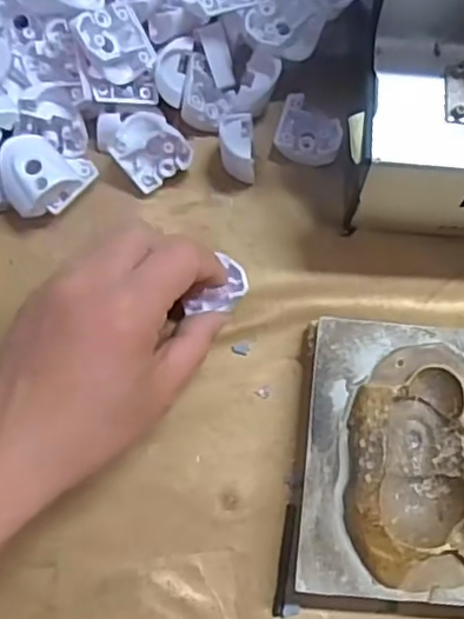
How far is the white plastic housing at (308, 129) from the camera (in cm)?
34.0
